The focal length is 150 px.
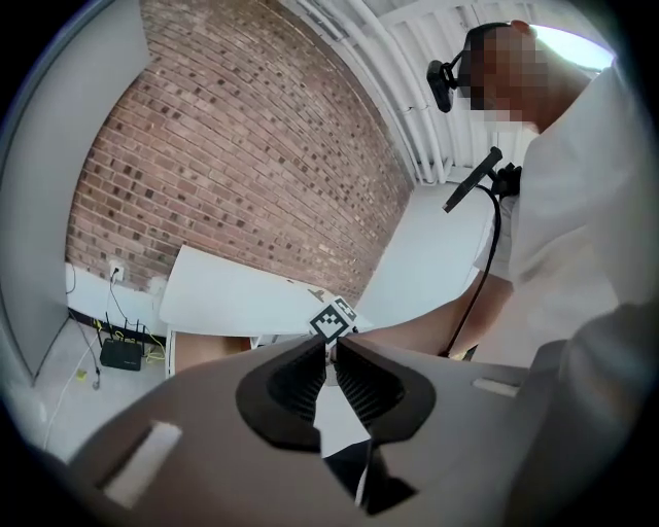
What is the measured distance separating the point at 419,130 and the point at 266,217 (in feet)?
6.28

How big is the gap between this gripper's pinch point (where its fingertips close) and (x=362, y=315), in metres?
2.09

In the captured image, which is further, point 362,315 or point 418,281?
point 362,315

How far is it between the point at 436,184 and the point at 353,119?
5.229 feet

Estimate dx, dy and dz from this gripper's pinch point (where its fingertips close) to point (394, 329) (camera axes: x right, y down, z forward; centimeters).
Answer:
(11.8, 8.1, 16.1)

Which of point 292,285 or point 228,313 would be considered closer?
point 228,313

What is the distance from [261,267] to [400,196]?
1.90 m

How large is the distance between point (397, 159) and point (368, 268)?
144.4 cm

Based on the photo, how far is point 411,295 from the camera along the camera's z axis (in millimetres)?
1725

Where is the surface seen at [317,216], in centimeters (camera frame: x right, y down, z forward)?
(-9.3, -35.2, 121.7)

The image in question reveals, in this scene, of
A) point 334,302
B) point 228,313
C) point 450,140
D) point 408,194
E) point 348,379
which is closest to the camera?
point 348,379

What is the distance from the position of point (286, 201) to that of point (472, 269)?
197.6cm

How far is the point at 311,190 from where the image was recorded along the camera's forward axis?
1.10 m

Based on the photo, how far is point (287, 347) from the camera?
8.4cm

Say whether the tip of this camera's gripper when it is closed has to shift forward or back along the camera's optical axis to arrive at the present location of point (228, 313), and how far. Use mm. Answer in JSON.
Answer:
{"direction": "forward", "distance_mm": 336}

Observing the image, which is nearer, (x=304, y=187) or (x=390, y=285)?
(x=304, y=187)

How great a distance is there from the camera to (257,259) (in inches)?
40.35

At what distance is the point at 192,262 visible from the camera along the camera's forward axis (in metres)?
0.57

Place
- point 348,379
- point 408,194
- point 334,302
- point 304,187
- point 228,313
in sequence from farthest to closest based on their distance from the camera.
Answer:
point 408,194
point 304,187
point 228,313
point 334,302
point 348,379

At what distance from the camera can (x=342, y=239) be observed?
1485mm

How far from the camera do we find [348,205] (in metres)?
1.38

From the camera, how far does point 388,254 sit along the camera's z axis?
2.07 m

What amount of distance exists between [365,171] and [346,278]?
1.15 m

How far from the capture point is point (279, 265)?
1148 mm

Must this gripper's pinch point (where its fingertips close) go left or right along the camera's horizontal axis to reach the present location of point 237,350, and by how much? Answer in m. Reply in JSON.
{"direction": "left", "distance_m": 0.397}

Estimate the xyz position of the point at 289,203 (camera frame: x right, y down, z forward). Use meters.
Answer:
(-0.274, -0.399, 1.029)

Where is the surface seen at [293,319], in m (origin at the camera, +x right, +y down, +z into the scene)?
(-0.159, 0.268, 0.665)
